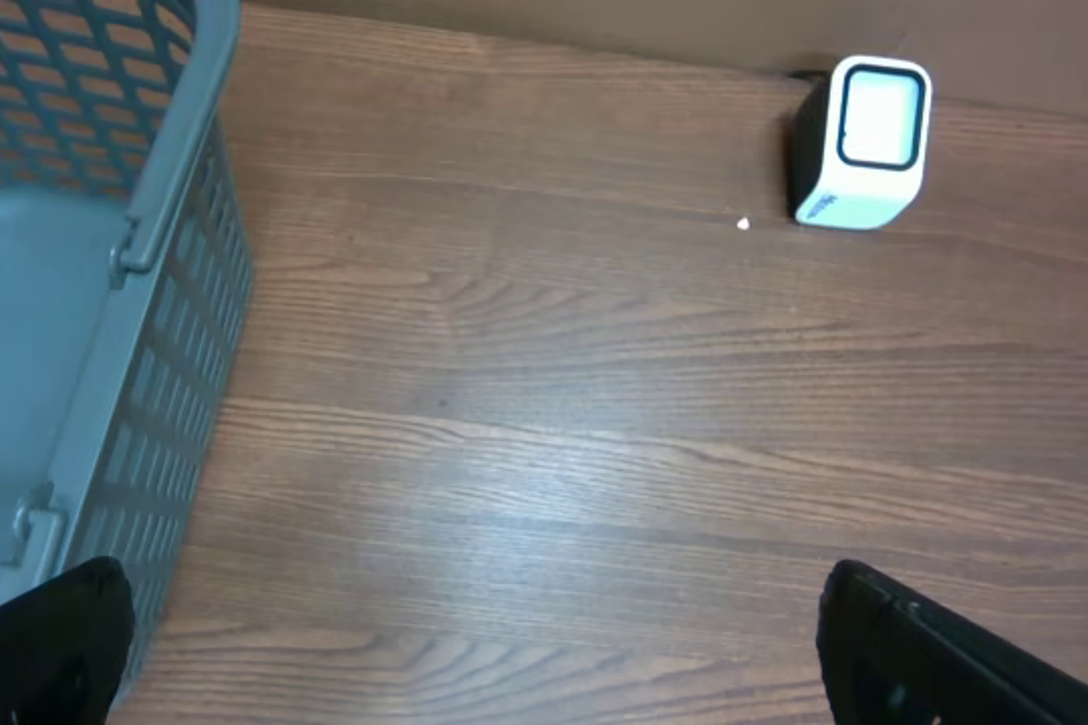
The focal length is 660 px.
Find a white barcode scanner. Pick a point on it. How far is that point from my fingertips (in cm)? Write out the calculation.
Where the fingertips would meet: at (461, 596), depth ≈ 9.5 cm
White barcode scanner: at (859, 133), depth ≈ 54.5 cm
Forward = object depth - fingertip depth = 54.5 - 9.5 = 45.0 cm
Right of the fingertips ≈ 32.9 cm
Down from the fingertips ≈ -22.8 cm
Total distance = √(forward² + right² + down²) = √(45.0² + 32.9² + (-22.8)²) = 60.2 cm
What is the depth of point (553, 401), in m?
0.532
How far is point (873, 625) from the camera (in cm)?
7.8
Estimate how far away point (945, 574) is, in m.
0.519
